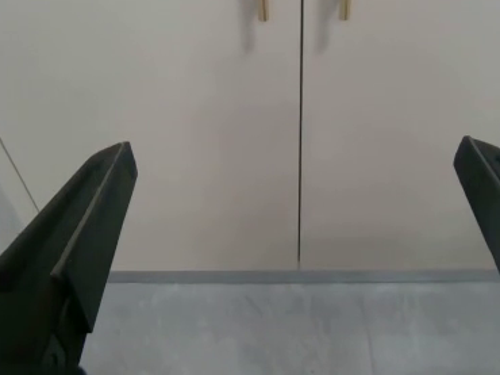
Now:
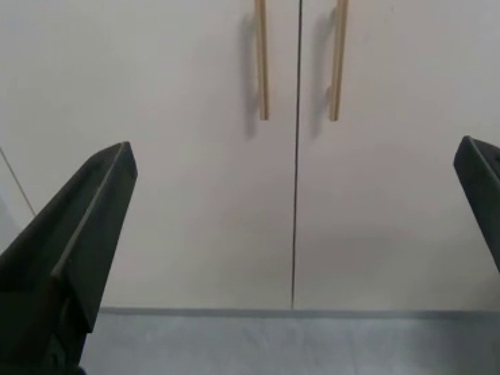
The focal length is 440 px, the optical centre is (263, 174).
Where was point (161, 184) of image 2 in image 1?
[149, 115]
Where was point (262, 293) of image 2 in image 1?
[265, 251]
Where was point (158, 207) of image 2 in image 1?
[147, 145]
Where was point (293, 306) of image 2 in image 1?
[300, 267]
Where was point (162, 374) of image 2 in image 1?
[157, 344]
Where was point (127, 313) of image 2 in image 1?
[122, 280]
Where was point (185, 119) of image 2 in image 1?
[174, 29]
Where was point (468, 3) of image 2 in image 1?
out of view
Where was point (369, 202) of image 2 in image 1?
[384, 134]
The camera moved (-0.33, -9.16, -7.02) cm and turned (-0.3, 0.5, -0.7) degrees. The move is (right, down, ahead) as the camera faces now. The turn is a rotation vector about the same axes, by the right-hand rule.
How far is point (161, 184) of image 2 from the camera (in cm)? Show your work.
Same point in image 1: (149, 115)
Lens distortion: small
Without the rotation = (149, 115) rotated by (0.3, -0.5, 0.7) degrees = (146, 111)
Parallax in y = 111 - 184 = -73 px
Pixels from centre = 111 - 174 = -63 px
Depth = (focal length * move down - pixels from centre * move ahead) / parallax = (440 * (-9.16) - (-63) * (-7.02)) / (-73) = (-4030.4 - 442.26) / (-73) = -4472.66 / (-73) = 61.3 cm
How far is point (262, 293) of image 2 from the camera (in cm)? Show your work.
Same point in image 1: (265, 251)
Lens distortion: small
Without the rotation = (265, 251) rotated by (0.3, -0.5, 0.7) degrees = (260, 249)
Parallax in y = 249 - 293 = -44 px
Pixels from centre = 249 - 174 = 75 px
Depth = (focal length * move down - pixels from centre * move ahead) / parallax = (440 * (-9.16) - 75 * (-7.02)) / (-44) = (-4030.4 - (-526.5)) / (-44) = -3503.9 / (-44) = 79.6 cm
